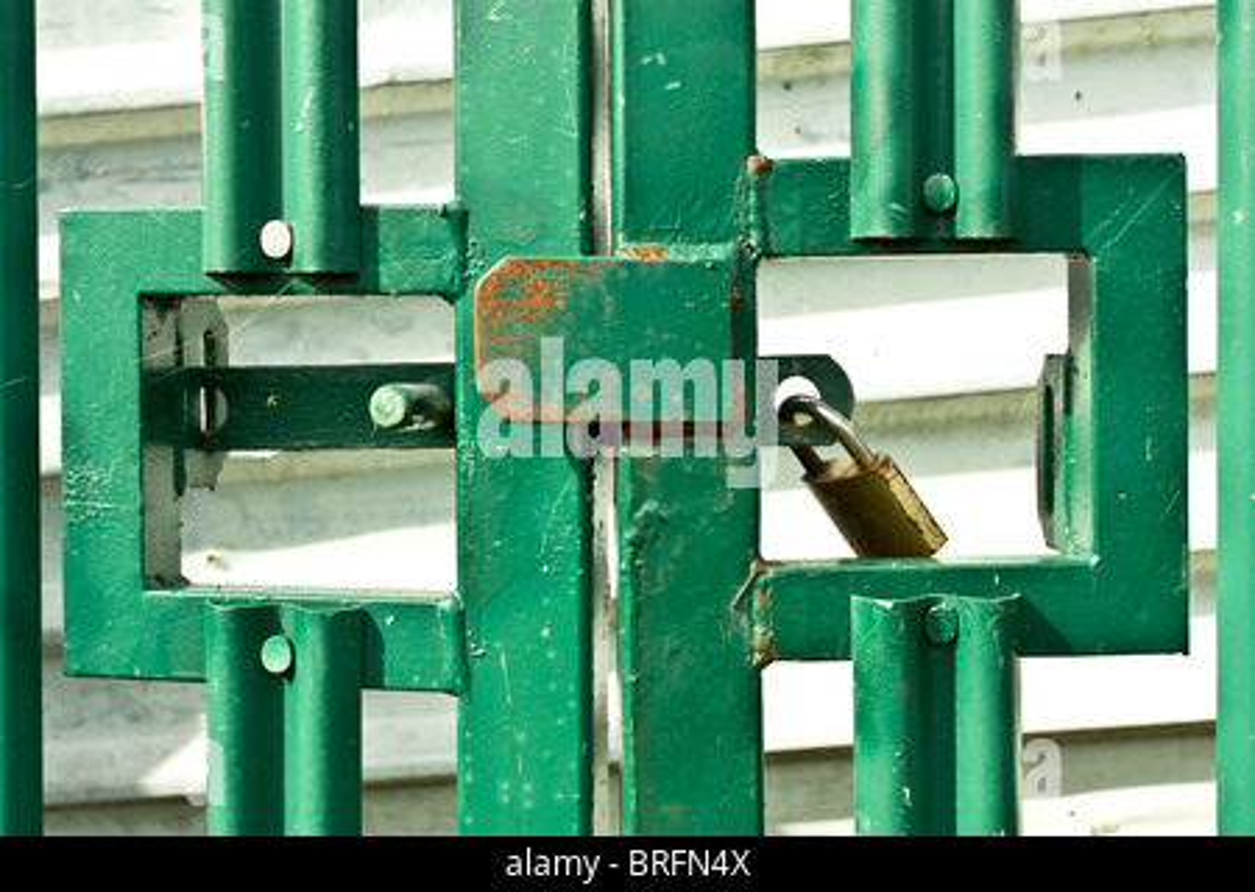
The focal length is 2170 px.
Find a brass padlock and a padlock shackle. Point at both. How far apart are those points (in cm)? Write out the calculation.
Brass padlock: pixel (863, 489), depth ≈ 74.1 cm
Padlock shackle: pixel (829, 422), depth ≈ 73.5 cm
Difference across the image ≈ 2.6 cm
Depth difference = 74.1 − 73.5 = 0.6 cm
Distance = √(difference across the image² + depth difference²) = √(2.6² + 0.6²) = 2.7 cm
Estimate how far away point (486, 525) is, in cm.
70.1
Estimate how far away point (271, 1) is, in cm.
70.1
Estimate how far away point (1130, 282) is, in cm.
69.5
